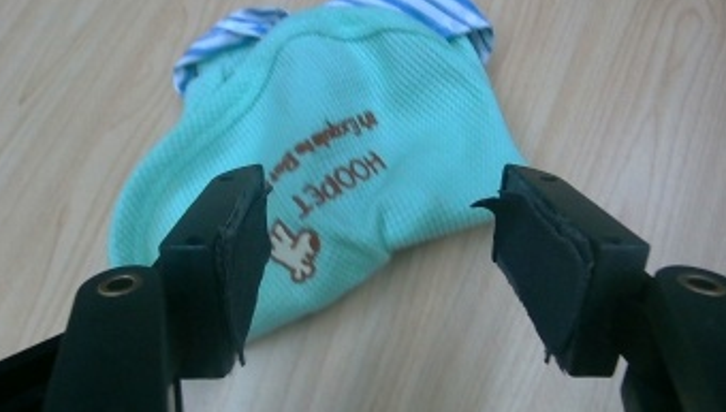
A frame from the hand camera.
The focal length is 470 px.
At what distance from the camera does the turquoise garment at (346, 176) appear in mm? The camera is 175 mm from the turquoise garment at (346, 176).
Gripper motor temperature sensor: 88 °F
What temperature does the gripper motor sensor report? 88 °F
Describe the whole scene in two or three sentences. A turquoise garment with blue-and-white striped edging lies on a light wood-grain surface. It has brown lettering and a small cartoon animal printed on it. Two black gripper fingers reach in from the left and right, open and not holding anything.
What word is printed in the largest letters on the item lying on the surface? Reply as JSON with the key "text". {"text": "HOOPET"}
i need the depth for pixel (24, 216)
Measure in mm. Approximately 221 mm.
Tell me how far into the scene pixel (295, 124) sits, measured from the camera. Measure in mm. Pixel (295, 124) sits about 176 mm away.
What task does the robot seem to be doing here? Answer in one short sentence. It seems to be getting ready to pick up or handle a piece of clothing.
